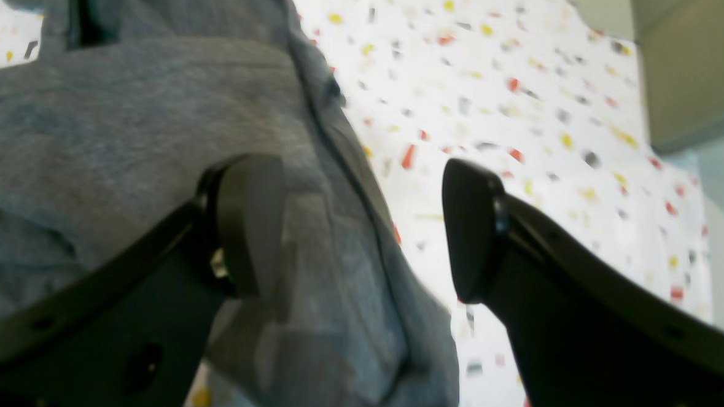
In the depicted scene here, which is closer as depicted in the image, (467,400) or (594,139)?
(467,400)

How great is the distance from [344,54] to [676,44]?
266mm

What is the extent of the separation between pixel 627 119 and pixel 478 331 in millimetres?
216

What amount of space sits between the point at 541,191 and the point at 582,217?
37mm

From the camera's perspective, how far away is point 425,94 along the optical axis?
0.254 meters

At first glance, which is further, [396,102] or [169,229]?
[396,102]

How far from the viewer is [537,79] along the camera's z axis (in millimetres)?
273

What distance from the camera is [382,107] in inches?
9.70

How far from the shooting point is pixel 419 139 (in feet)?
0.806

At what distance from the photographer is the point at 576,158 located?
0.863ft

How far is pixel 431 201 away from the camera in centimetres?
23.8

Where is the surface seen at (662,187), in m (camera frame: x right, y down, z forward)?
(0.242, -0.013, 0.271)

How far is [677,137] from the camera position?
266mm

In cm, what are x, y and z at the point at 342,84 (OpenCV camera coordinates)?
(-1.4, -8.6, 24.5)

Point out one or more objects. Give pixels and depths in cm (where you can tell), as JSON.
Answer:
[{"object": "bare table", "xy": [488, 61], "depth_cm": 26.9}, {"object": "t-shirt", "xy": [88, 111]}]

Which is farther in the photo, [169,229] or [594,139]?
[594,139]

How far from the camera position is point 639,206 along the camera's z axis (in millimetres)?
263

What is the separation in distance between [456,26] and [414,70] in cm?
5.6
